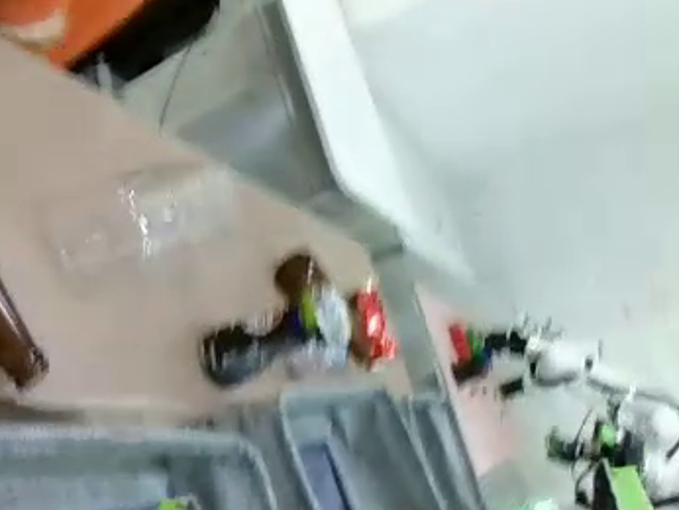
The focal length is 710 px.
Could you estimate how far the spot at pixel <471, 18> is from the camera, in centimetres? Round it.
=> 243 cm, roughly.
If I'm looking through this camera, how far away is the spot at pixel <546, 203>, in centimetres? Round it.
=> About 363 cm.
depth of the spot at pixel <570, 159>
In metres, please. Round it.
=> The depth is 3.62 m.
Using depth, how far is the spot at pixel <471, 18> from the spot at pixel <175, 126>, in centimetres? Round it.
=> Approximately 110 cm.
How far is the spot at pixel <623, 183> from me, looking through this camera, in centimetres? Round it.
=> It's 349 cm away.
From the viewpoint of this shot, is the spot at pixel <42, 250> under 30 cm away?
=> no
